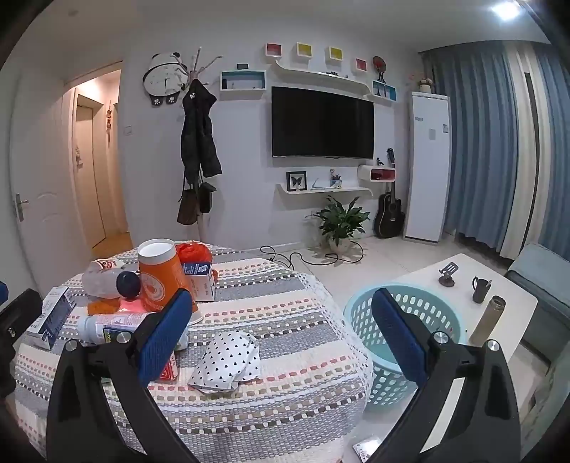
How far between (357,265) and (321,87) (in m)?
1.711

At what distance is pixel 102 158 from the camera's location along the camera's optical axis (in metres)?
2.285

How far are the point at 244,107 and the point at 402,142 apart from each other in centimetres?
189.1

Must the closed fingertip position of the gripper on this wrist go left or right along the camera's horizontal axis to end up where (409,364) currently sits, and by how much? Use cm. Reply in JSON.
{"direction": "right", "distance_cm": 4.7}

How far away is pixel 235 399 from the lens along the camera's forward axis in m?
0.179

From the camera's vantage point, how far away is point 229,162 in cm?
174.7

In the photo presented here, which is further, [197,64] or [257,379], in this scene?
[197,64]

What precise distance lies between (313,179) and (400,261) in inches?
45.28

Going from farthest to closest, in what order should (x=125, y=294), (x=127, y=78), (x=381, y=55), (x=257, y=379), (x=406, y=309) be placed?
(x=381, y=55) → (x=127, y=78) → (x=406, y=309) → (x=125, y=294) → (x=257, y=379)

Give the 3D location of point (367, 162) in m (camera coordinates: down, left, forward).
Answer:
(-0.742, -0.895, 2.173)

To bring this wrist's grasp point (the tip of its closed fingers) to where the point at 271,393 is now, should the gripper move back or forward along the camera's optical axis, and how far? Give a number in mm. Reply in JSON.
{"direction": "forward", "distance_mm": 61}

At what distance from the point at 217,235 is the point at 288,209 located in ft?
2.307

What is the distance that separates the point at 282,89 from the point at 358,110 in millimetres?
803

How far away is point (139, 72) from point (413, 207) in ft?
10.172

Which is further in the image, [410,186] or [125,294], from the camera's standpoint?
[410,186]

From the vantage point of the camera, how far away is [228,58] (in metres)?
1.414

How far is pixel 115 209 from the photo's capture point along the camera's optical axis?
8.578 ft

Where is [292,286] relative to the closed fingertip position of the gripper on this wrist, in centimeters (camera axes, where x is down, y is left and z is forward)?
(6.0, -1.2, 24.9)

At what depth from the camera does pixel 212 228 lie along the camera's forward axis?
73.80 inches

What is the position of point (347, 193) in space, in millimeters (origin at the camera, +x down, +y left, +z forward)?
(-394, -646, 2183)

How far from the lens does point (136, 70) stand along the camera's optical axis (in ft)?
3.842

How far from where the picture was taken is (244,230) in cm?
198.0

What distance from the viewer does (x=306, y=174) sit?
2.000 metres

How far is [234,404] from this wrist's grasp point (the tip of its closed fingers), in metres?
0.161

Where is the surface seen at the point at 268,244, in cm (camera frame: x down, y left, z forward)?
(12.6, 15.1, 210.7)

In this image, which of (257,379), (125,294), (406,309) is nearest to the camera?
(257,379)

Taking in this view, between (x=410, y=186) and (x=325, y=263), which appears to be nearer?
(x=325, y=263)
